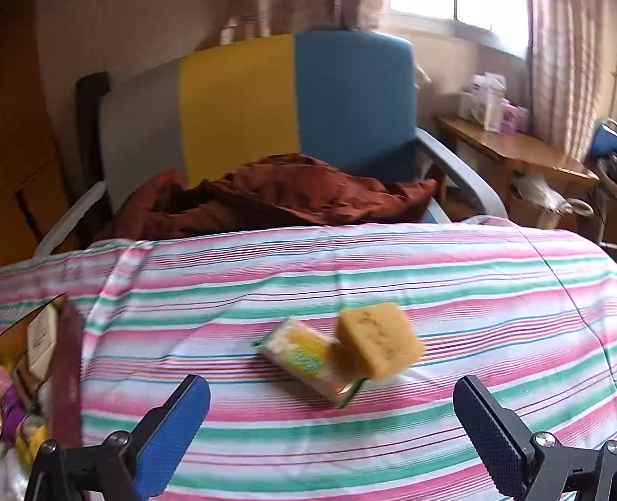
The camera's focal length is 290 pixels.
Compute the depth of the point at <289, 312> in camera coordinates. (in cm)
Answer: 31 cm
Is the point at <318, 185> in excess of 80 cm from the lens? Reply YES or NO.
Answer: NO
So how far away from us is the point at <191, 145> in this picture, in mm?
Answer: 868 mm
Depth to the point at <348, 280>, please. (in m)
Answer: 0.35 m
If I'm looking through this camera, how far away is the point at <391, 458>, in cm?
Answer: 18 cm
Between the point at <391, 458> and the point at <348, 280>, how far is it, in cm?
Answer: 21 cm
